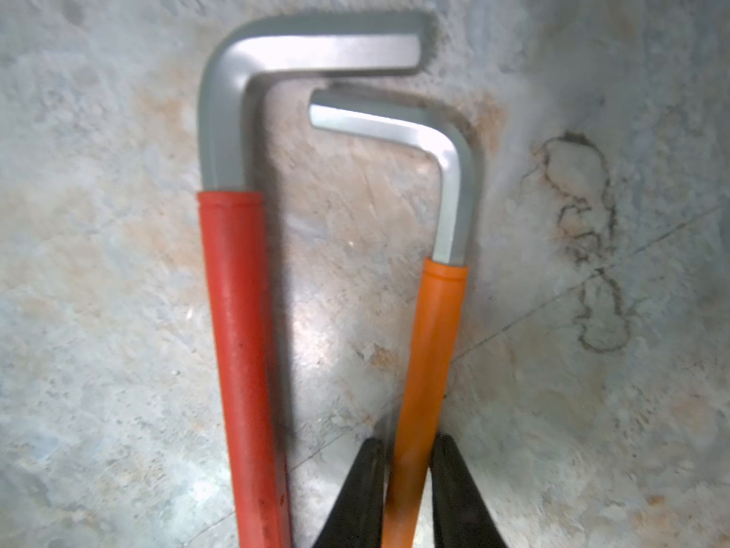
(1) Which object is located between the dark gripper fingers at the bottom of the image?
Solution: The orange-sleeved hex key
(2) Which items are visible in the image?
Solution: Two hex keys, dark gripper fingers and a mottled stone-like surface
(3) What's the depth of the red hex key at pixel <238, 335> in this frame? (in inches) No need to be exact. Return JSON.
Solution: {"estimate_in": 3}
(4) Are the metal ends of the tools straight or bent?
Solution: The metal ends of the tools are bent.
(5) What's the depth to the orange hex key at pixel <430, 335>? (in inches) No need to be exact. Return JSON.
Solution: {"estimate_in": 3}
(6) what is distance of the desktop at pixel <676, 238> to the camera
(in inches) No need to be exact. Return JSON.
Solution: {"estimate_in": 3}
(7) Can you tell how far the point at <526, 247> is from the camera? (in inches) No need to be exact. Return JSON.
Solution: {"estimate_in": 3}
